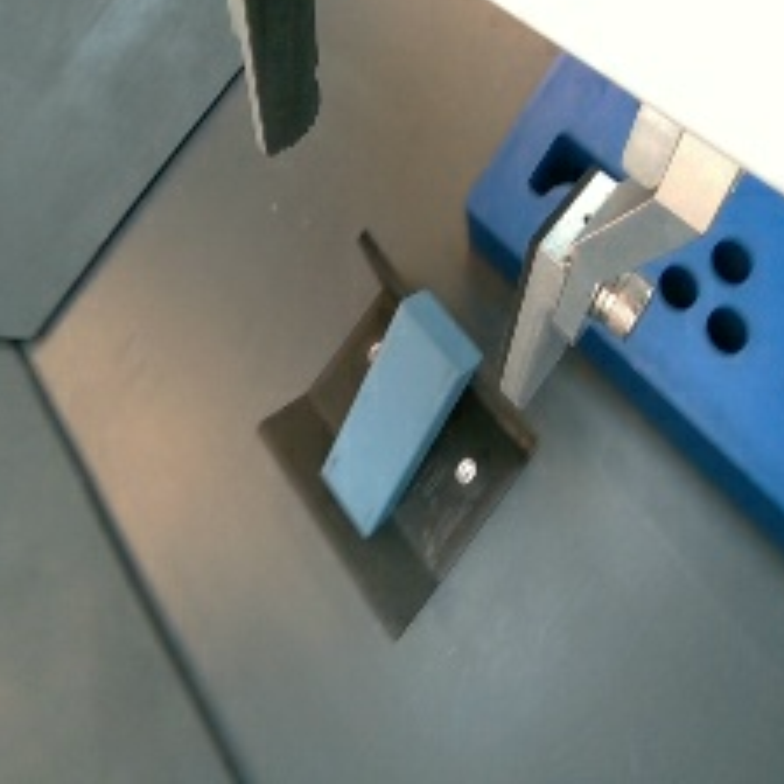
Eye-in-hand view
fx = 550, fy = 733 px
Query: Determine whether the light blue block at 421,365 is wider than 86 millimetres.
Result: no
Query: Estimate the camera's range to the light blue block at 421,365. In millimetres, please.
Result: 262 millimetres
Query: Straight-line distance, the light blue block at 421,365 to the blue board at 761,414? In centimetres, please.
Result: 15.8 centimetres
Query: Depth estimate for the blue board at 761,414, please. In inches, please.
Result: 9.9 inches
